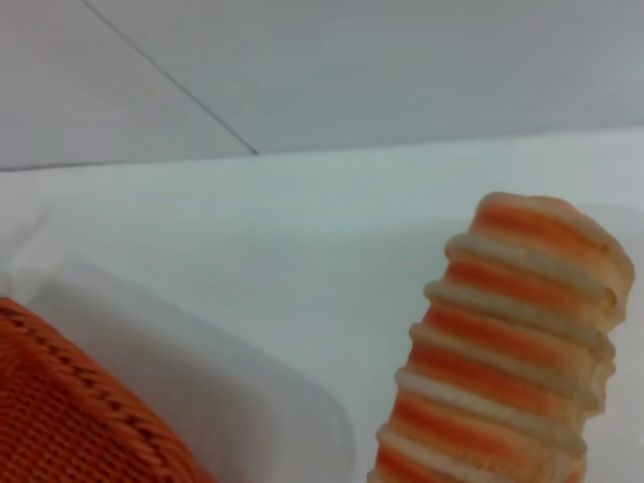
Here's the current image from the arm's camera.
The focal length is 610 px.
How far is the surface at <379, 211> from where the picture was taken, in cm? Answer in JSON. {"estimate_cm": 36.8}
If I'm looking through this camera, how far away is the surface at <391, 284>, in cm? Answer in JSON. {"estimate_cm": 35.4}
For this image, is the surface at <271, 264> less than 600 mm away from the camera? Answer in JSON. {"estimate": true}
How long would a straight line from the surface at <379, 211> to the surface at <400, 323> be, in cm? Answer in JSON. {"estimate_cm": 6.9}
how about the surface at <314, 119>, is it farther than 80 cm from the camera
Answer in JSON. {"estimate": false}
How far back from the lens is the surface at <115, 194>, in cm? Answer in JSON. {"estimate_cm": 47.9}
